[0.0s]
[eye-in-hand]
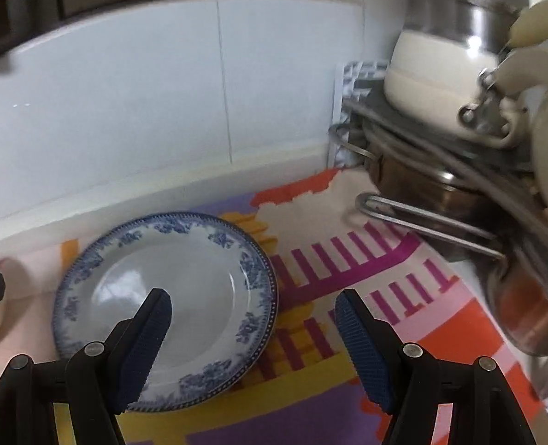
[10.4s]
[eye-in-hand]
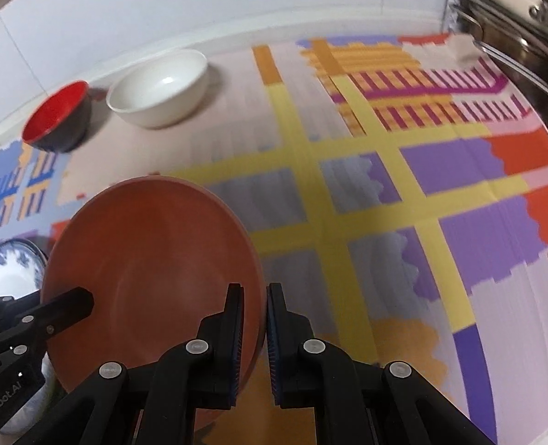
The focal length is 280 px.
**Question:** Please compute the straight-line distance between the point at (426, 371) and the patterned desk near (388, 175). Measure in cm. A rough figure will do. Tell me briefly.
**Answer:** About 17 cm apart.

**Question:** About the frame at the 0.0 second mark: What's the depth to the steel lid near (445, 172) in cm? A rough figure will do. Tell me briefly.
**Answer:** 21 cm from the camera.

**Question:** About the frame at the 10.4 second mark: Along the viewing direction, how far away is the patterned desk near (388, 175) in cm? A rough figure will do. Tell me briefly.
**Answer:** About 24 cm.

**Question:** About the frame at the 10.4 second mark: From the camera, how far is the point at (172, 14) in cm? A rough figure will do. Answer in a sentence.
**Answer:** It's roughly 30 cm from the lens.

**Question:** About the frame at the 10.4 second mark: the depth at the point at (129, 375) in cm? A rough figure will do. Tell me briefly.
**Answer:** Roughly 7 cm.

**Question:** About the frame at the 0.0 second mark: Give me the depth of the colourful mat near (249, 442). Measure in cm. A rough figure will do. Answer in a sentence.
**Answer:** The colourful mat near (249, 442) sits about 15 cm away.

